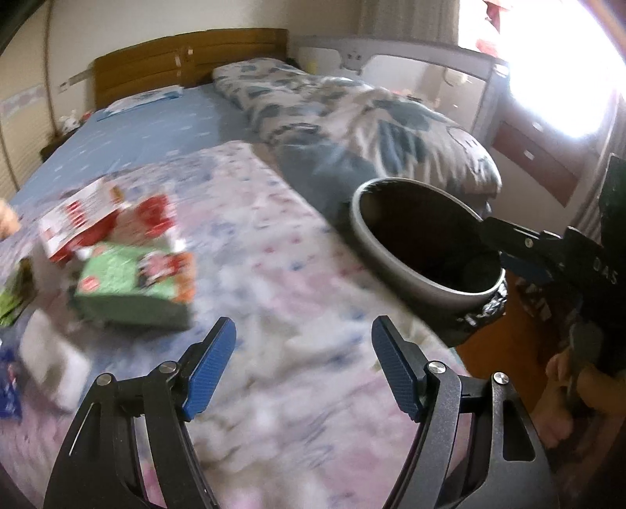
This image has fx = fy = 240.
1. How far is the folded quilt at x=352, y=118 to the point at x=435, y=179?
It's about 0.220m.
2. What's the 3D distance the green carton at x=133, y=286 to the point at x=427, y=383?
approx 0.167m
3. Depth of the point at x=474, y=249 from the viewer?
Looks like 0.269m.
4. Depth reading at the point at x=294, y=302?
0.178m or so.
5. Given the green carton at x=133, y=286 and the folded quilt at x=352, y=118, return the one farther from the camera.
The folded quilt is deeper.
